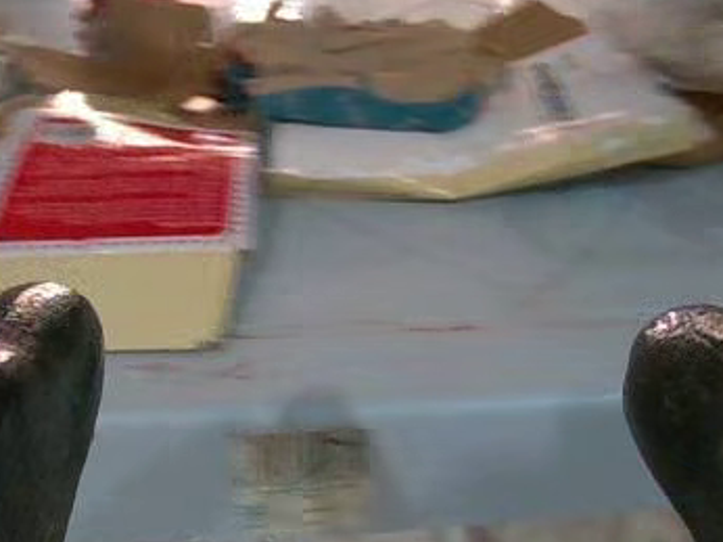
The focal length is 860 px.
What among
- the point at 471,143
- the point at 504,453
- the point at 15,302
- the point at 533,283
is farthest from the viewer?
the point at 471,143

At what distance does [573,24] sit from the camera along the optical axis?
16.95 inches

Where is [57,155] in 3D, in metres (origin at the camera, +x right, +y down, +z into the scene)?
(-0.103, -0.039, 0.280)

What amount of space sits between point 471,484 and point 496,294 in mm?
62

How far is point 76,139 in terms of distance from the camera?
290 millimetres

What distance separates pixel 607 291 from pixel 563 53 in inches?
6.31

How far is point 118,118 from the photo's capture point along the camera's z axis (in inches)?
12.38

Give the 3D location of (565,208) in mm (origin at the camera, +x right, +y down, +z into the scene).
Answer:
(72, -22, 306)

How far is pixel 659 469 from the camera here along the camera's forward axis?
0.326ft

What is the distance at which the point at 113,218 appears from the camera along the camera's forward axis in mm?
253

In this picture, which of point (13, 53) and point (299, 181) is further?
point (13, 53)

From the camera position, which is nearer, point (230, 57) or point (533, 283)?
point (533, 283)

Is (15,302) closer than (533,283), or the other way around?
(15,302)

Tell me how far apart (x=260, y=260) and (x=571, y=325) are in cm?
9.6

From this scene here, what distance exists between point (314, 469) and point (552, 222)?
0.134 meters

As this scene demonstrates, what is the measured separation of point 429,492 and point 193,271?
0.287ft

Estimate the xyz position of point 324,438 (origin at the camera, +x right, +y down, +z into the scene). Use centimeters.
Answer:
(-0.9, 4.1, 20.7)

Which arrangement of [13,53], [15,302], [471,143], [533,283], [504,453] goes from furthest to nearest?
1. [13,53]
2. [471,143]
3. [533,283]
4. [504,453]
5. [15,302]

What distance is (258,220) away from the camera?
0.955ft

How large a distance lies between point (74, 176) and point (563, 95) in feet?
0.657

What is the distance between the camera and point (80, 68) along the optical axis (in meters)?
0.397

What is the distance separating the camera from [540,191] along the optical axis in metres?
0.318

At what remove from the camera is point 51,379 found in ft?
0.270
